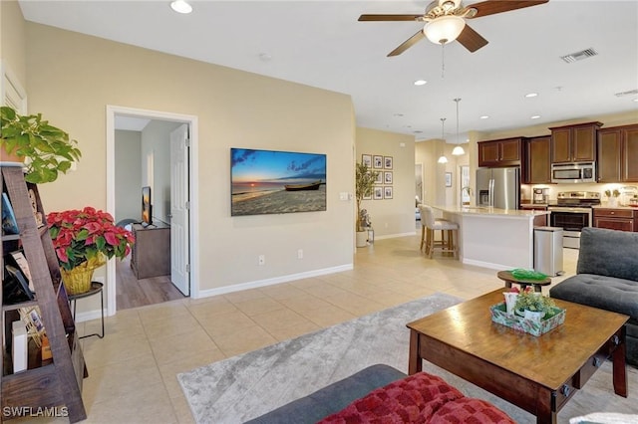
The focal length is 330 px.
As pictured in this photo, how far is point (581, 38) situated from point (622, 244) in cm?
214

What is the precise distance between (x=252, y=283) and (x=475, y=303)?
283cm

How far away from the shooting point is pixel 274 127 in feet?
14.6

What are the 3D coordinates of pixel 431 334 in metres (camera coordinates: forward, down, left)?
(1.80, 0.68, -0.62)

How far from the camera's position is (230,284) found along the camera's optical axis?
4145 mm

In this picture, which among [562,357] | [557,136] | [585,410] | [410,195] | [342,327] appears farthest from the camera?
[410,195]

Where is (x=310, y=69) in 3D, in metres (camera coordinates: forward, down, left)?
(4.14, -1.80, 0.11)

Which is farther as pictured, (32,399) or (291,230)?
(291,230)

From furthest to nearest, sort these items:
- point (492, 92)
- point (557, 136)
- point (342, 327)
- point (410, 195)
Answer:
point (410, 195), point (557, 136), point (492, 92), point (342, 327)

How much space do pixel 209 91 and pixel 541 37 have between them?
11.9 feet

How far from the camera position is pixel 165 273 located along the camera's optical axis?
504cm

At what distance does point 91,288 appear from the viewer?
8.63 ft

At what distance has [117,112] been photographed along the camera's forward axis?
3.39 meters

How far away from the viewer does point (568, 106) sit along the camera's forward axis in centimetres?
605

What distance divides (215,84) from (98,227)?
7.74 feet

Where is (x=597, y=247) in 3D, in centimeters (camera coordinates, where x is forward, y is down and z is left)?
(302, 33, -257)

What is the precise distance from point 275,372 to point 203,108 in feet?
9.96

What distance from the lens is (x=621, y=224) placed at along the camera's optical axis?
20.6 ft

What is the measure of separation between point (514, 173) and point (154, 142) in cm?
806

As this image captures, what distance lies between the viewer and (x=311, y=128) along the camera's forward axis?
4.81m

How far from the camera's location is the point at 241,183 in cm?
414

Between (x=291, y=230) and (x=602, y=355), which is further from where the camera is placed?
(x=291, y=230)
